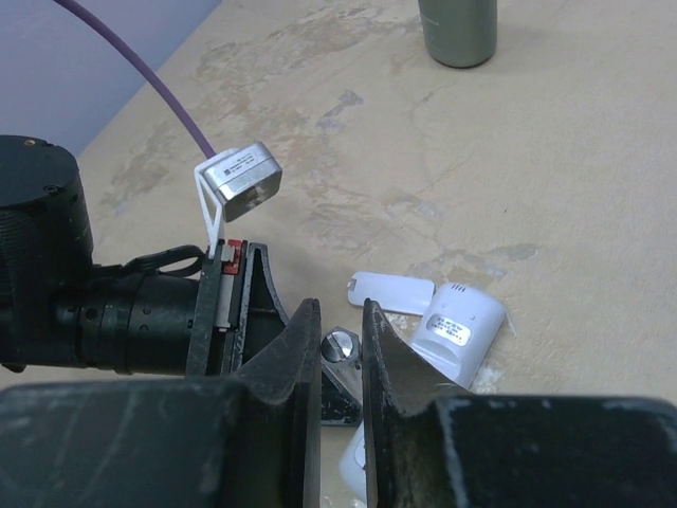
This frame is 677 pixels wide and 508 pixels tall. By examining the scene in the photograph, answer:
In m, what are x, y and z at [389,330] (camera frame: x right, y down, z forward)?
(0.012, 0.019, 0.113)

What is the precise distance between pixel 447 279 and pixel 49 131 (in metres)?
0.55

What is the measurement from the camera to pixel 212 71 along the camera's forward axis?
554 mm

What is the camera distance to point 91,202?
1.593 ft

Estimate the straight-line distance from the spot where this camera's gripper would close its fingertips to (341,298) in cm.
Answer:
16.5

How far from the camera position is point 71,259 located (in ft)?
0.63

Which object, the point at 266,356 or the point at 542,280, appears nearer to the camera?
the point at 266,356

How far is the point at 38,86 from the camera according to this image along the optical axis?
0.52m

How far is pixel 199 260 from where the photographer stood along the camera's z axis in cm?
23.5

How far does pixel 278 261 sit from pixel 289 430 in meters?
0.30

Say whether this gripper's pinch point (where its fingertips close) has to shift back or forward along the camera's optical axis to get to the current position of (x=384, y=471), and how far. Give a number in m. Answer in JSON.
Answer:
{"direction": "back", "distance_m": 0.088}

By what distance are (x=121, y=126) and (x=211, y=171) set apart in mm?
420

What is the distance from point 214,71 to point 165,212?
235 millimetres

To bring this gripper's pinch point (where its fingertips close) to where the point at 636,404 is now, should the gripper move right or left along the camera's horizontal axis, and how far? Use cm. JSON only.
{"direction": "right", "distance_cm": 2.5}

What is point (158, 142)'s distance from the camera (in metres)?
0.51

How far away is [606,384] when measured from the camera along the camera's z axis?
0.23 m

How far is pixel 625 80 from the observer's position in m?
0.33

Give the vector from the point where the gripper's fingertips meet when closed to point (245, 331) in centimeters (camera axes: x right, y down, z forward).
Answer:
(-5.3, 2.1, 7.5)

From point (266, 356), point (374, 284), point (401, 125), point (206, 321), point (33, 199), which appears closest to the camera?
point (266, 356)

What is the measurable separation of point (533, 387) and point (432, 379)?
19.4 centimetres

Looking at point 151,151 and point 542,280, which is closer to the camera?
point 542,280

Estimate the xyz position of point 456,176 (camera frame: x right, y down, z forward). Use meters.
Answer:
(0.089, -0.068, 0.338)

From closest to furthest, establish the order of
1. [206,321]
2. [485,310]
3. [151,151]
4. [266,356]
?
1. [266,356]
2. [206,321]
3. [485,310]
4. [151,151]

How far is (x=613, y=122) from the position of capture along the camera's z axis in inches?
12.50

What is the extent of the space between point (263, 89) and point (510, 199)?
0.33 meters

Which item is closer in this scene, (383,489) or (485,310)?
(383,489)

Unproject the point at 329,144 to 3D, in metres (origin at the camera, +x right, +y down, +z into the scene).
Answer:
(-0.017, -0.113, 0.405)
